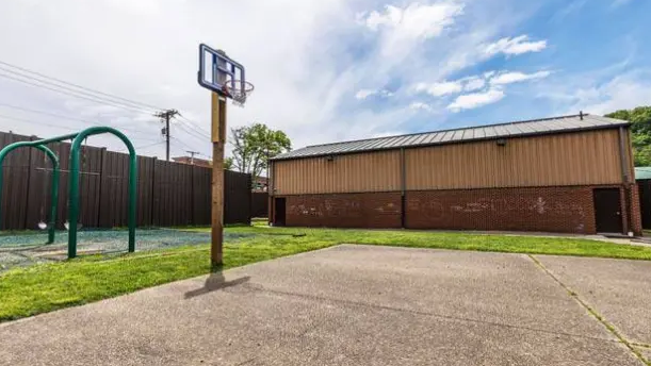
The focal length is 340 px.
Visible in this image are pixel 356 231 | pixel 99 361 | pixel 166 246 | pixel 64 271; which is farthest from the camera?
pixel 356 231

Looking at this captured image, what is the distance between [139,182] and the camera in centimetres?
1866

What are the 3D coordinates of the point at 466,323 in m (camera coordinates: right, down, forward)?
(1.41, 1.42, 3.49)

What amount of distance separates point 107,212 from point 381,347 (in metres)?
18.3

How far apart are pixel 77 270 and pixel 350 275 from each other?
4660 millimetres

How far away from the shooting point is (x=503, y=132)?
19.0 metres

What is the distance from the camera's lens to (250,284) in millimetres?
5090

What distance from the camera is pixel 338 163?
2274cm

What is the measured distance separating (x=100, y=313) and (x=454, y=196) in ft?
59.7

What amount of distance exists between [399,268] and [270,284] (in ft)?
8.82

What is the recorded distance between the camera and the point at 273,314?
374 centimetres

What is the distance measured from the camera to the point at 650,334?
324 cm

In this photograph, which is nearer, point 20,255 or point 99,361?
point 99,361

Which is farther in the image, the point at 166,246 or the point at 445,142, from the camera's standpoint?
the point at 445,142

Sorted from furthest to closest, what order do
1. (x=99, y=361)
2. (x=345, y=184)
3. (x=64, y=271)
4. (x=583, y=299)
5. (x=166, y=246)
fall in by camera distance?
(x=345, y=184)
(x=166, y=246)
(x=64, y=271)
(x=583, y=299)
(x=99, y=361)

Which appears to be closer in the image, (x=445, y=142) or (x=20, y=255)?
(x=20, y=255)

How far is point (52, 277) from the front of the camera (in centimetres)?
507

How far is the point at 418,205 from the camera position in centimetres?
1996

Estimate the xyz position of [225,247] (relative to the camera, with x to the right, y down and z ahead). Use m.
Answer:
(-2.79, 1.79, 9.37)

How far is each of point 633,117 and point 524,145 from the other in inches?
2221

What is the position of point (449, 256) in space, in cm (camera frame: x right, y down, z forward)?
(289, 174, 816)

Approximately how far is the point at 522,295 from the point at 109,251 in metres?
9.00

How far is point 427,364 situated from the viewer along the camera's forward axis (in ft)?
8.40
